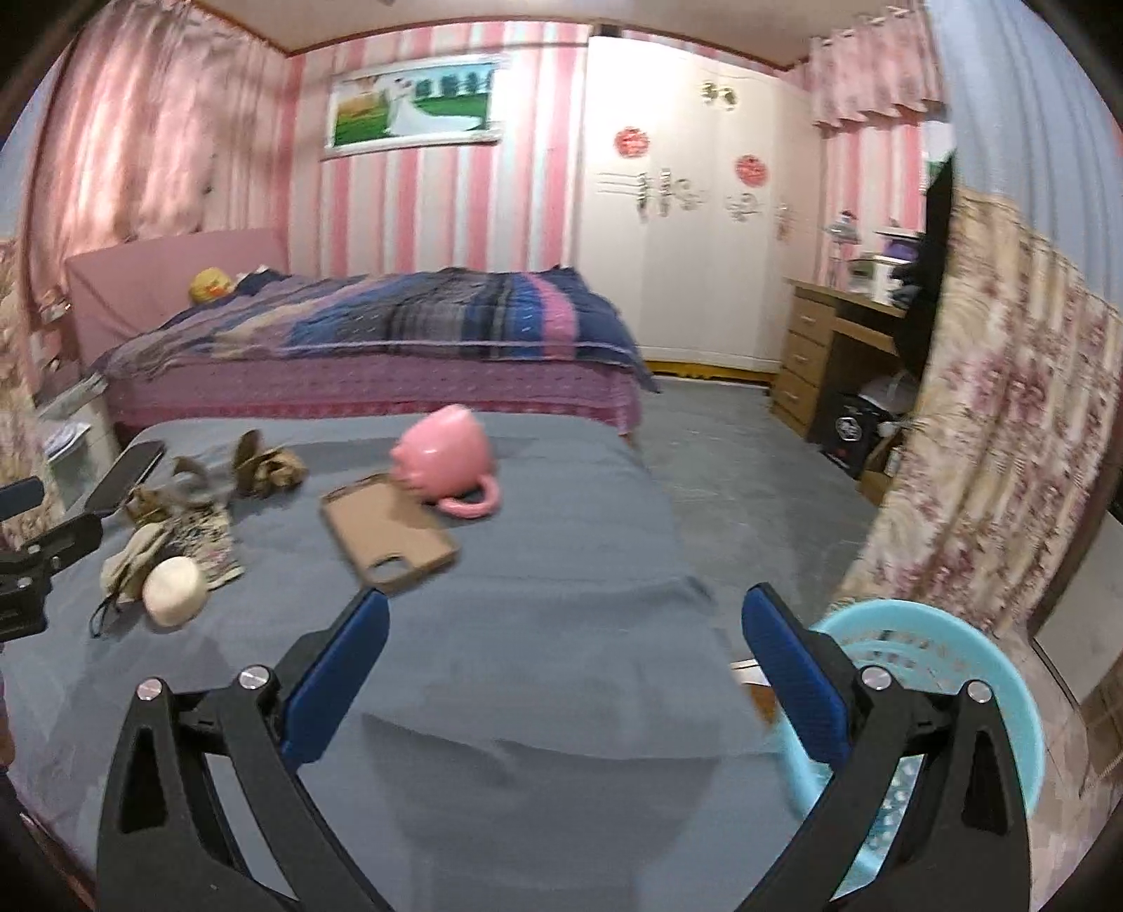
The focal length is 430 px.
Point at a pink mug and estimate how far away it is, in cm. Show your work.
Position in the image: (442, 457)
Edges: (409, 489), (490, 448)
Size in pixels = sqrt((490 - 409)**2 + (489 - 448)**2) = 91 px
True size ~ 7.8 cm
Distance = focal length * true size / size in pixels = 430 * 7.8 / 91 = 36.9 cm
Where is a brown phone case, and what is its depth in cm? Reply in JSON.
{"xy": [376, 520], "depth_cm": 33.9}
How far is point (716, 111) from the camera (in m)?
1.828
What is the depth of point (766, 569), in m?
1.058
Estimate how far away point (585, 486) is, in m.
0.404
